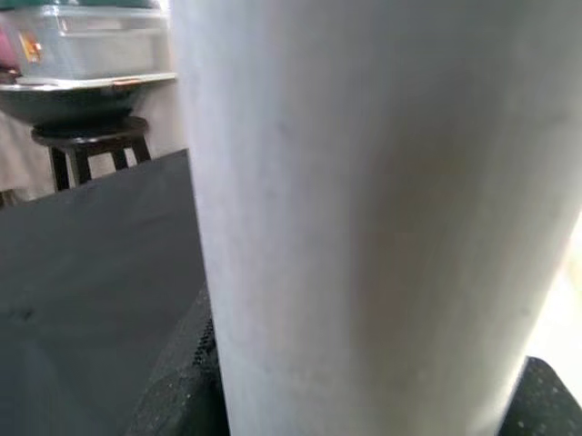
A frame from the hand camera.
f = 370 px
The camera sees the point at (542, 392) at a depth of six centimetres.
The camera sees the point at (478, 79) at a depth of four centimetres.
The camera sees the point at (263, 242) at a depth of five centimetres.
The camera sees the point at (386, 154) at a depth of four centimetres.
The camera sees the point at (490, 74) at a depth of four centimetres.
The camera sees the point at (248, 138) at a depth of five centimetres.
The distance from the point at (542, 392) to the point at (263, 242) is six centimetres.
